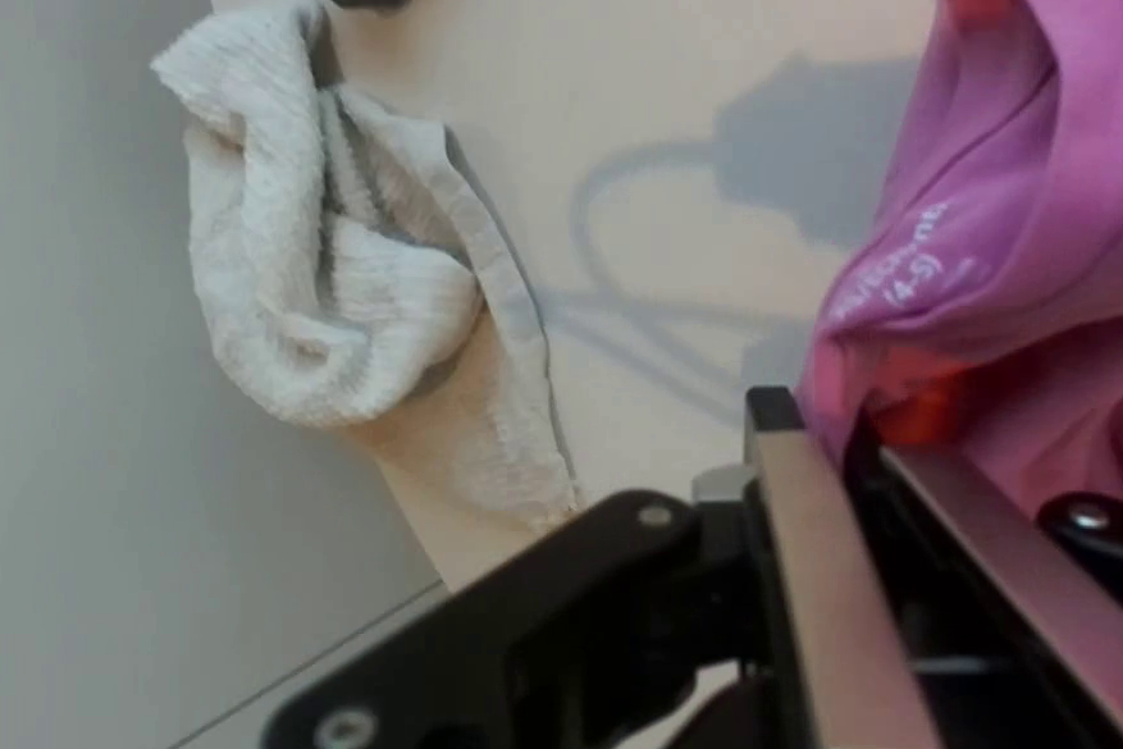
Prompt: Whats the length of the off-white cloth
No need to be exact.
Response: 205 mm

